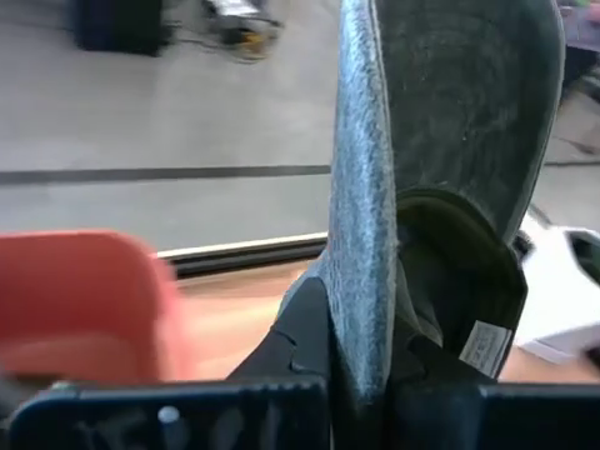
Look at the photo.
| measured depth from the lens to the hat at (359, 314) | 7.0cm |
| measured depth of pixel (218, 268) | 49.2cm |
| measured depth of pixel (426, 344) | 7.1cm |
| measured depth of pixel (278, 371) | 6.1cm |
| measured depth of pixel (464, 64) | 16.6cm |
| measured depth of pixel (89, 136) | 197.0cm |
